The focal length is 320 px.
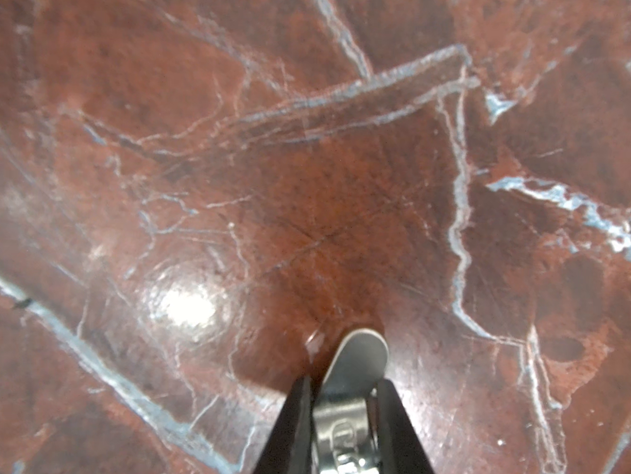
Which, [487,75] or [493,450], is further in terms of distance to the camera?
[493,450]

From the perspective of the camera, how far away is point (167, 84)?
3.04 inches

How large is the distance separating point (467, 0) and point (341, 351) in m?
0.093

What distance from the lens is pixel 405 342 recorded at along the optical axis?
0.097 m

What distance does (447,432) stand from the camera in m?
0.107

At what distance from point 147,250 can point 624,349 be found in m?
0.151

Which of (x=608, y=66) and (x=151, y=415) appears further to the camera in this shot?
(x=151, y=415)

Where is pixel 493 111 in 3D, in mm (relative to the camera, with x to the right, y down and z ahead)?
(47, -31, 77)

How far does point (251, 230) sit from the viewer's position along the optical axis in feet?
0.286

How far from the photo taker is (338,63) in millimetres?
75

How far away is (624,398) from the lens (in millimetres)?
103

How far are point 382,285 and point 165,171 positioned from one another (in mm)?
64

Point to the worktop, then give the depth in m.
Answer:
(192, 132), 0.080 m

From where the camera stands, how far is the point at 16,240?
8.9 cm

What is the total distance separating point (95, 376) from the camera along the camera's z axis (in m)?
0.100

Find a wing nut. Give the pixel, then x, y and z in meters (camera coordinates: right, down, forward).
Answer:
[356, 362], at (0.013, 0.035, 0.096)

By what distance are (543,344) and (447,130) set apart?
73 mm

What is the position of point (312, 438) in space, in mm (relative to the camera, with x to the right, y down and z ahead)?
(0, 51, 91)

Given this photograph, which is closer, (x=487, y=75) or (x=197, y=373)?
(x=487, y=75)
